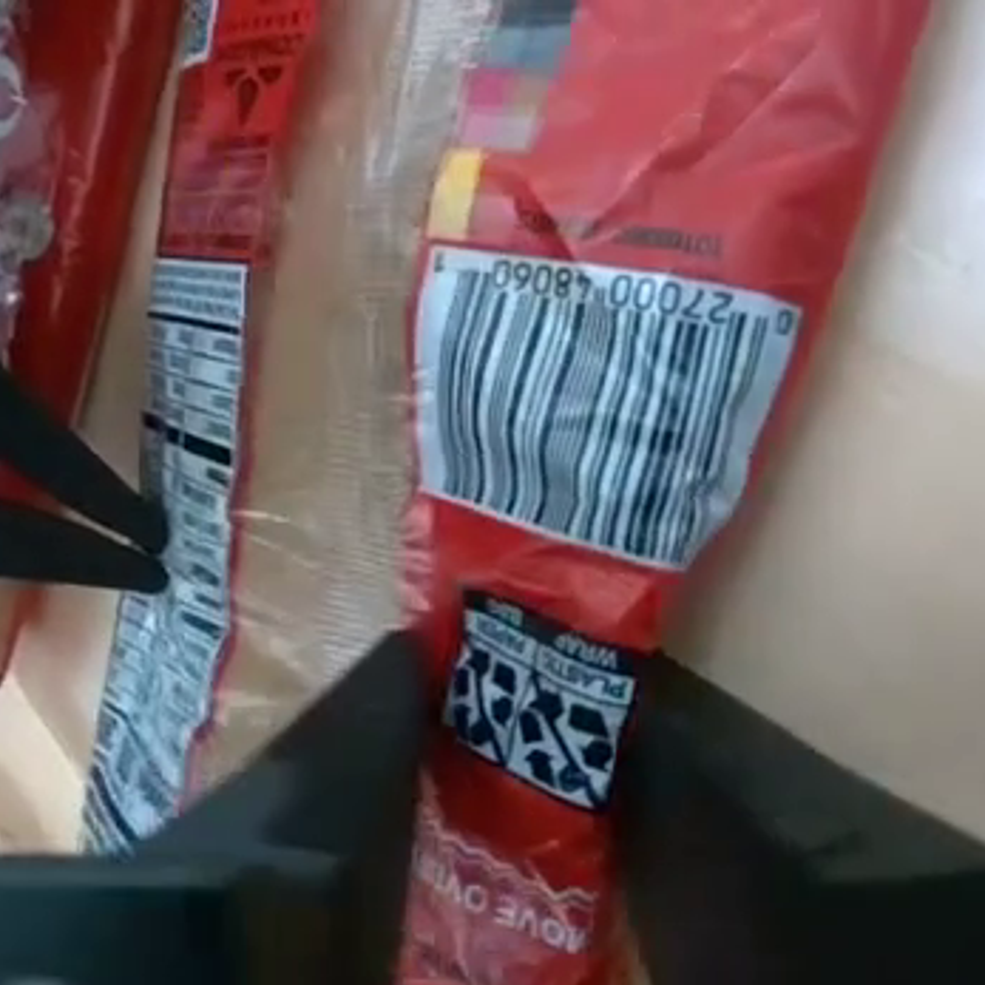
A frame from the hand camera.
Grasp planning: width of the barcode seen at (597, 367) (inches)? 1.3 in
